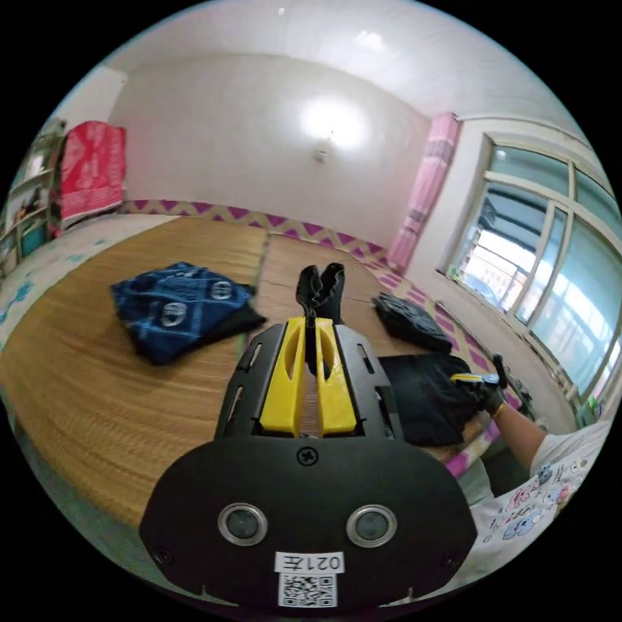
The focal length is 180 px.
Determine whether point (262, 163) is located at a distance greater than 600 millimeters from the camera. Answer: yes
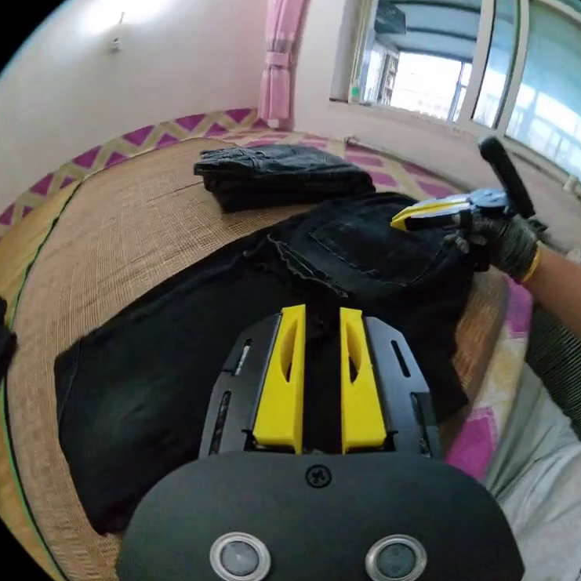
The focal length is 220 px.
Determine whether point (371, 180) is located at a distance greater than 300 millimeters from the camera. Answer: yes
